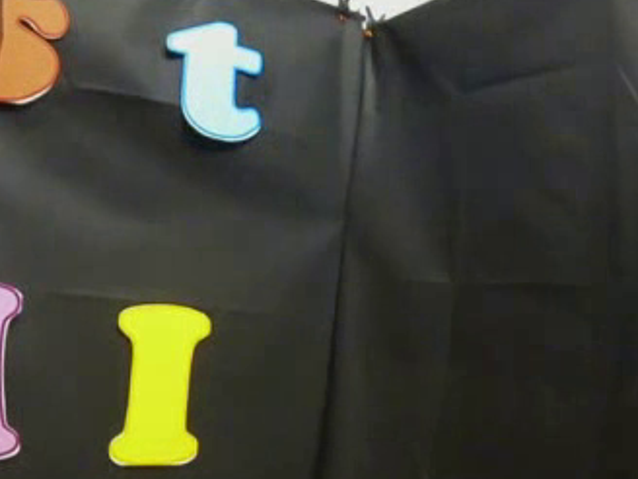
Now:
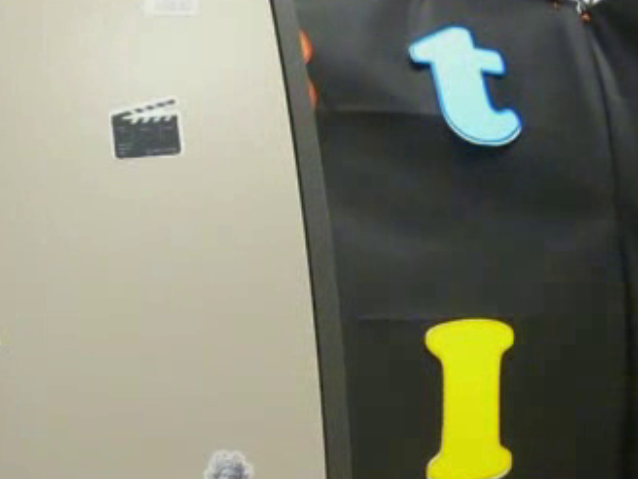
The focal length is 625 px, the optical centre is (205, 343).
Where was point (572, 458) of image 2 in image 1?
[267, 452]
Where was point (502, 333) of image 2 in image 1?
[199, 323]
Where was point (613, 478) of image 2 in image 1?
[305, 475]
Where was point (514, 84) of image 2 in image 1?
[267, 86]
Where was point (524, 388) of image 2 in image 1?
[219, 378]
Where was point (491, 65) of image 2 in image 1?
[248, 64]
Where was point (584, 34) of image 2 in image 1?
[361, 48]
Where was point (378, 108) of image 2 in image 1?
[114, 89]
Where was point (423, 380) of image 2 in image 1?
[111, 358]
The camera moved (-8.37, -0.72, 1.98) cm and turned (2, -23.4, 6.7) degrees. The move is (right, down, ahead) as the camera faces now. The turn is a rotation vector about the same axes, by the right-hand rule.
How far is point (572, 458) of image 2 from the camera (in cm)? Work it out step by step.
Match in image 1: (267, 452)
Lens distortion: too large to triangulate
Estimated depth ~ 94.0 cm
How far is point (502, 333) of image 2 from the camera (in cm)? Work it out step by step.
Match in image 1: (199, 323)
Lens distortion: too large to triangulate
Estimated depth ~ 93.8 cm
